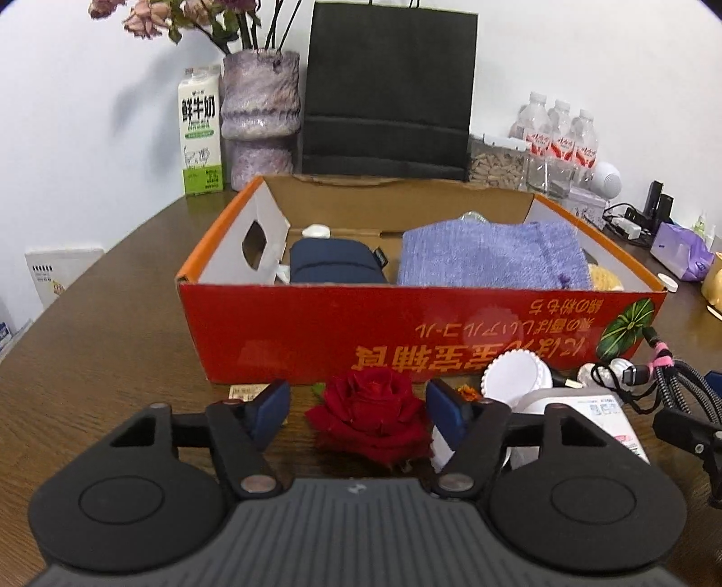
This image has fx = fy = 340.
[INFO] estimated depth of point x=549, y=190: 48.4 cm
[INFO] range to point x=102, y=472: 5.0 cm
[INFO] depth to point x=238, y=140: 46.6 cm
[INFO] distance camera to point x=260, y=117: 44.3 cm
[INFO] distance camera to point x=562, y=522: 4.2 cm
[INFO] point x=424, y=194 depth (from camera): 35.8 cm
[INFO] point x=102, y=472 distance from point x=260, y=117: 51.5 cm
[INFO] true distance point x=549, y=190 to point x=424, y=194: 28.9 cm
